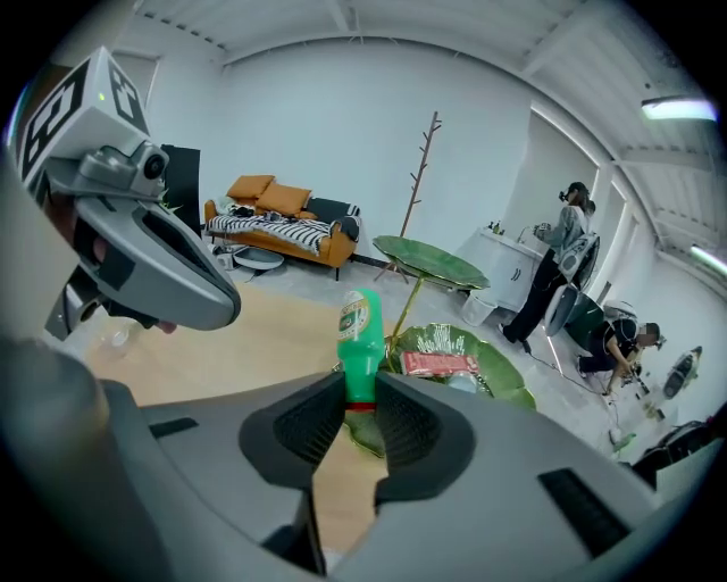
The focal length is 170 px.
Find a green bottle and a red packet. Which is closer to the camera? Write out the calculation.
Green bottle: pixel (361, 348), depth ≈ 10.9 cm
Red packet: pixel (415, 364), depth ≈ 16.6 cm
Comparison: 10.9 < 16.6
Answer: green bottle
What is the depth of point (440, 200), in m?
1.647
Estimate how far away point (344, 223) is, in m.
1.321
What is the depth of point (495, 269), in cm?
138.6
